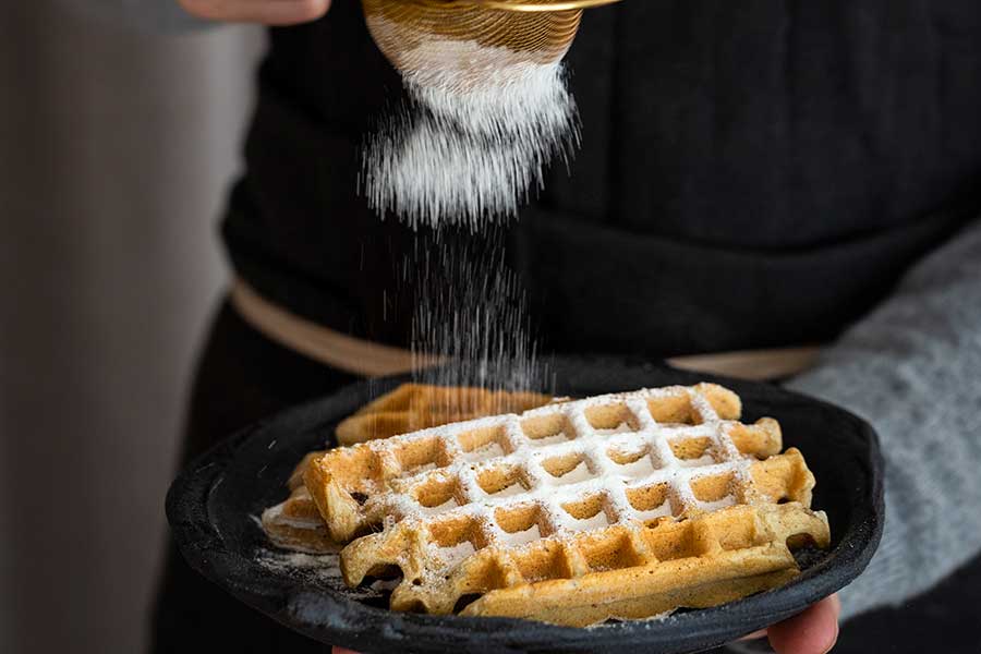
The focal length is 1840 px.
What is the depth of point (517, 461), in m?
0.648
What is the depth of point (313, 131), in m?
0.813
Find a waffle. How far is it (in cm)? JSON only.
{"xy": [574, 507], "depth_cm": 63.1}
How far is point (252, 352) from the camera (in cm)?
86.8
